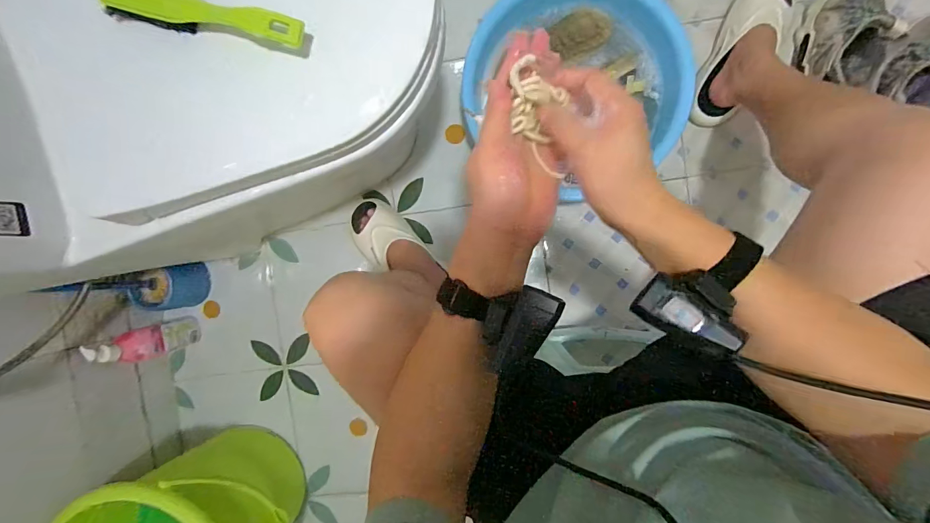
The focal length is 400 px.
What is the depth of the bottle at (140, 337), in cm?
79.2
